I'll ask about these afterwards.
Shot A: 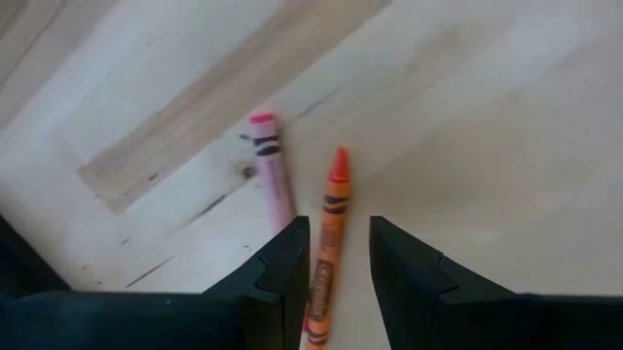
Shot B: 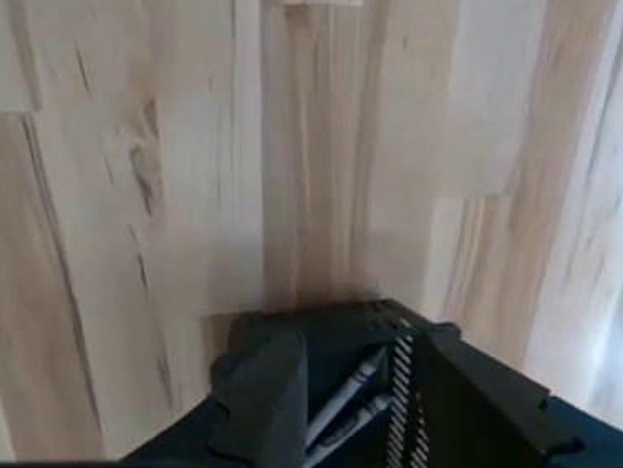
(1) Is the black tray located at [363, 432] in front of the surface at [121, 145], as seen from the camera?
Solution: No.
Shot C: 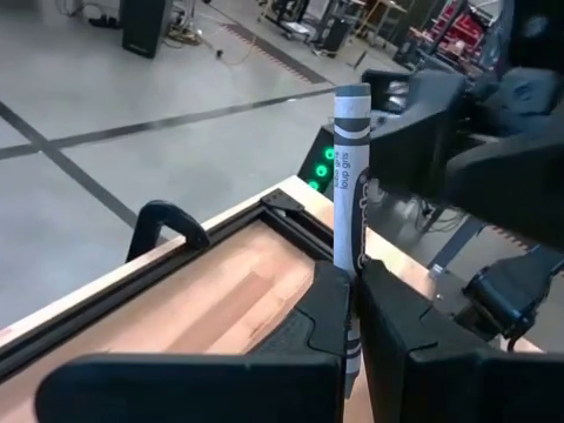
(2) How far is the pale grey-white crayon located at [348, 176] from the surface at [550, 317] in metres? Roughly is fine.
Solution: 3.16
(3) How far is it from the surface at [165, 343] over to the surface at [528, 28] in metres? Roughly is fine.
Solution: 0.40
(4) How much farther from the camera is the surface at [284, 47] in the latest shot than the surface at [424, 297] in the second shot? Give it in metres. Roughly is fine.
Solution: 4.88
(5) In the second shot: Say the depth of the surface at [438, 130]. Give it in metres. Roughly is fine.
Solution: 0.26
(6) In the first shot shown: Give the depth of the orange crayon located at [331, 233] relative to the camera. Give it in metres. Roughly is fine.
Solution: 0.12
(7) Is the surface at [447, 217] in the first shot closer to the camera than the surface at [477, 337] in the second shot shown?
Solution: Yes.
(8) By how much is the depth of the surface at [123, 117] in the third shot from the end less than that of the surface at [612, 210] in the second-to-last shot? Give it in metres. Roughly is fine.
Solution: 0.18
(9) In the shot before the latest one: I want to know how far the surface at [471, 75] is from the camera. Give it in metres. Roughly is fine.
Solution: 0.25
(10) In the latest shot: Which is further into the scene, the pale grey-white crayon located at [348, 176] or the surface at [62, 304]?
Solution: surface at [62, 304]
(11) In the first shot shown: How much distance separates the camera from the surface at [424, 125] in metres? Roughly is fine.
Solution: 0.10
